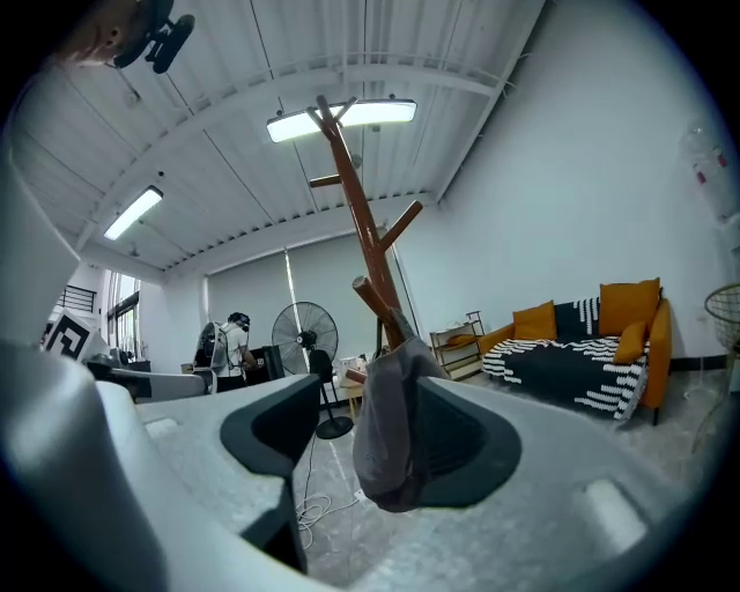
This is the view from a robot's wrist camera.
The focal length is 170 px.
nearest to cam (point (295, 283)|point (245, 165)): Point (245, 165).
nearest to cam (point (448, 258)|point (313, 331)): Point (313, 331).
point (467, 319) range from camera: 2.34 metres.
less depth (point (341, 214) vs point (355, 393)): Point (355, 393).
